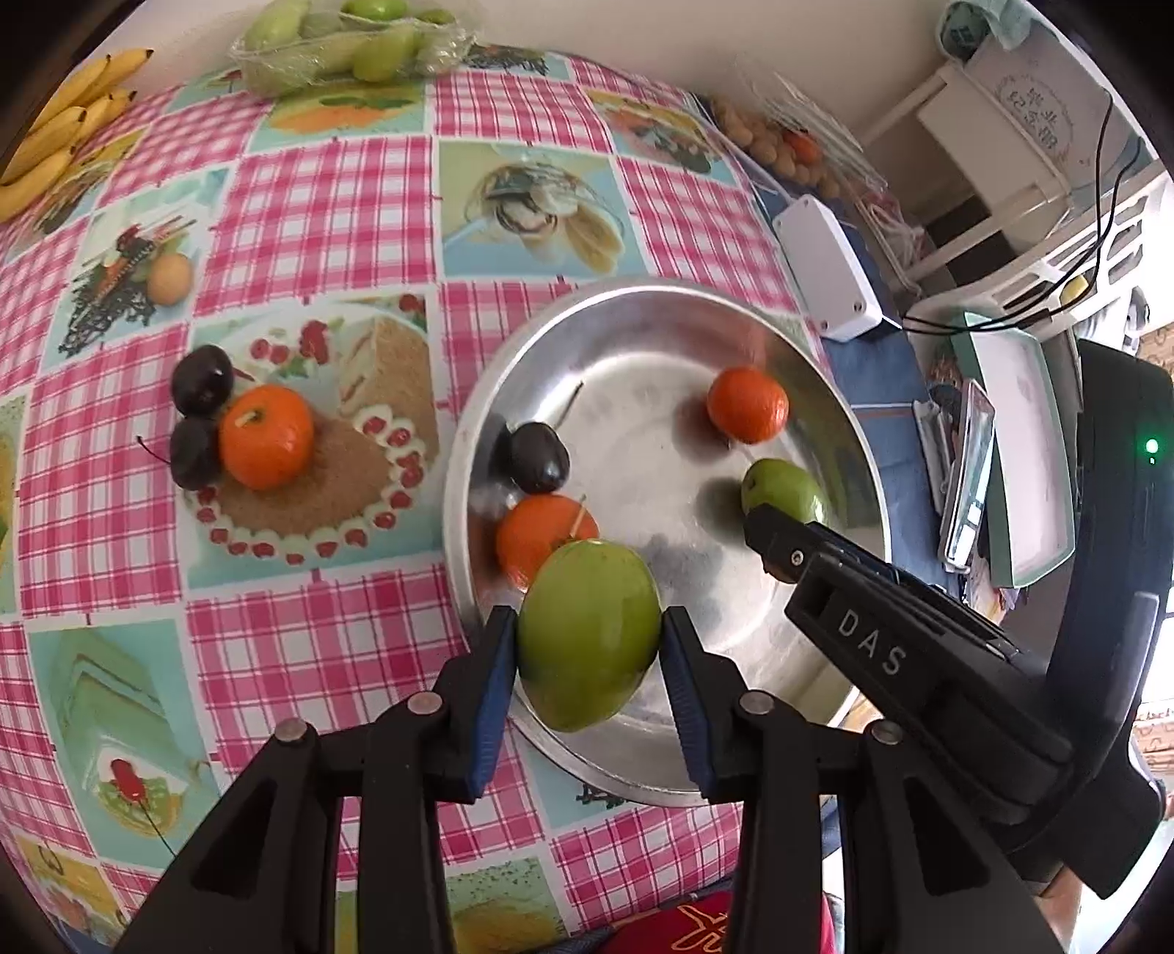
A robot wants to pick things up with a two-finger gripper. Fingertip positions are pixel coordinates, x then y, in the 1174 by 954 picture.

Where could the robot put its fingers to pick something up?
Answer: [[223, 504], [329, 393]]

